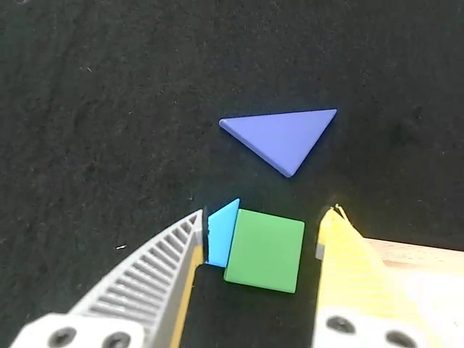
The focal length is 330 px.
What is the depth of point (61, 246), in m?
0.154
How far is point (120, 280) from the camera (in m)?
0.092
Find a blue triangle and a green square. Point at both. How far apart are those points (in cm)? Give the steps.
Blue triangle: pixel (283, 139), depth ≈ 17.1 cm
Green square: pixel (266, 242), depth ≈ 15.9 cm
Difference across the image ≈ 5.2 cm
Depth difference = 17.1 - 15.9 = 1.2 cm
Distance = √(difference across the image² + depth difference²) = √(5.2² + 1.2²) = 5.3 cm
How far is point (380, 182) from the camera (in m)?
0.183
